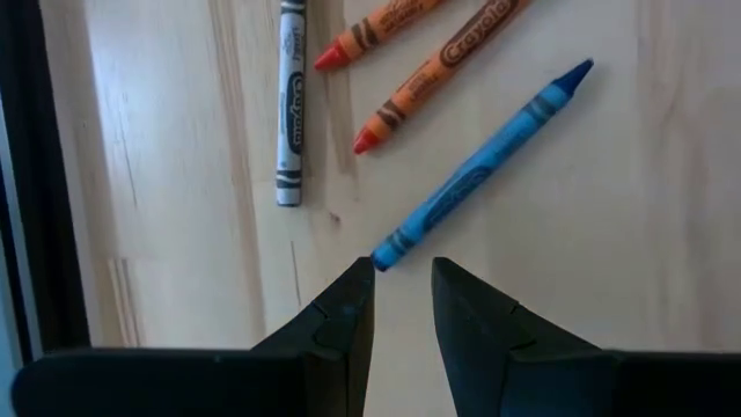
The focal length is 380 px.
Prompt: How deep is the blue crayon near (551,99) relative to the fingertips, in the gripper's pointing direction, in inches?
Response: Close to 0.8 in.

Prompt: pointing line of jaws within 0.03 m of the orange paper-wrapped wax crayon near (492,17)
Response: No.

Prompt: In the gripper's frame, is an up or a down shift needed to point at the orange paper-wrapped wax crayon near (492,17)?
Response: Move the gripper up.

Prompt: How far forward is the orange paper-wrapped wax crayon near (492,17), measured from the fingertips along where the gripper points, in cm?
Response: Around 3.2 cm to go.

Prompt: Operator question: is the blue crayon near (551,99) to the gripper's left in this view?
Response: No.

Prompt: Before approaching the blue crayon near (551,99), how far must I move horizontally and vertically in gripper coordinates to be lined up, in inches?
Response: Go 1.7 in right and 1.9 in up.

